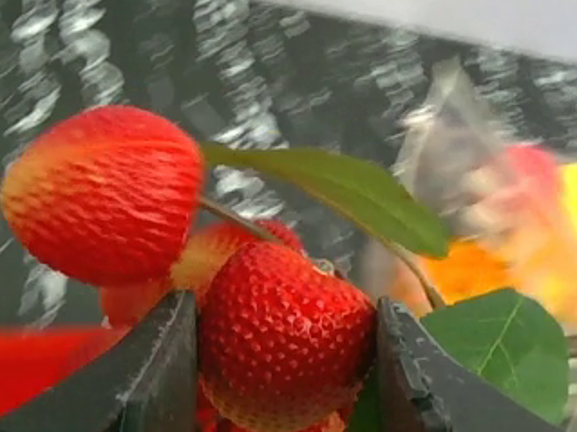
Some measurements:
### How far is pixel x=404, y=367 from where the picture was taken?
10.4 cm.

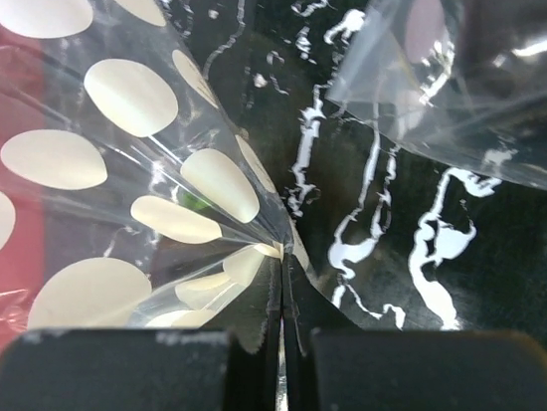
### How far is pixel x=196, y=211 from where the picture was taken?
14.0 cm.

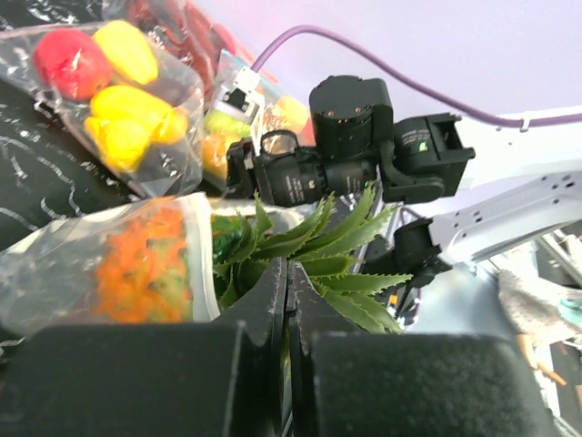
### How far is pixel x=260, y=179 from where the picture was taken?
33.5 cm.

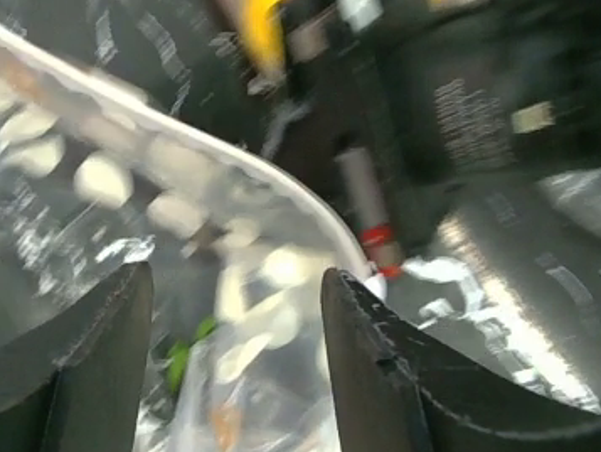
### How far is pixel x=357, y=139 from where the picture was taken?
21.2 cm.

